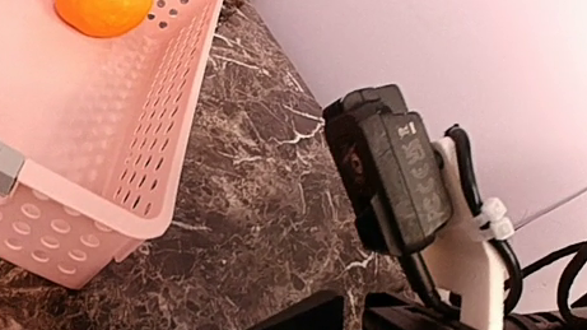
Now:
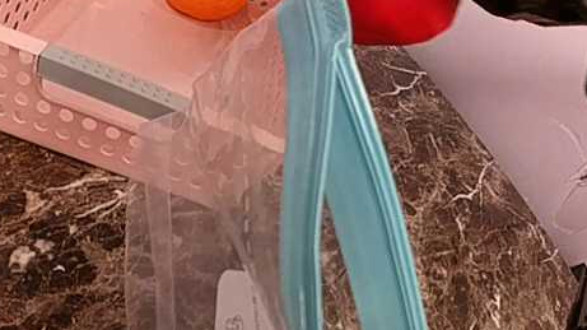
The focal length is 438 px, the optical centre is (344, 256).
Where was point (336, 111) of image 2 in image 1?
moved
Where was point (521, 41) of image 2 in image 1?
[436, 96]
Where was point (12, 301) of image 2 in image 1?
out of view
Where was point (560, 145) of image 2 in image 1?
hidden
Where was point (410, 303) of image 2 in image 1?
moved
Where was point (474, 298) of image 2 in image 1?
out of view
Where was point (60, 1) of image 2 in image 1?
out of view
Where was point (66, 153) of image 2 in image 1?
out of view
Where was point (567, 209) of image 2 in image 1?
hidden
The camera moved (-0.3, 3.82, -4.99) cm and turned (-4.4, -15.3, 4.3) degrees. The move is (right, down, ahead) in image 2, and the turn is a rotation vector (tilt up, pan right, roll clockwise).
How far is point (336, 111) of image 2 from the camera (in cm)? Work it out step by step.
Same point in image 1: it moved, so can't triangulate
Estimated depth: about 6.8 cm
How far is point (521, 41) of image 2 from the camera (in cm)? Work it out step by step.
Same point in image 1: (436, 96)
Lens distortion: too large to triangulate
Estimated depth: about 59.6 cm
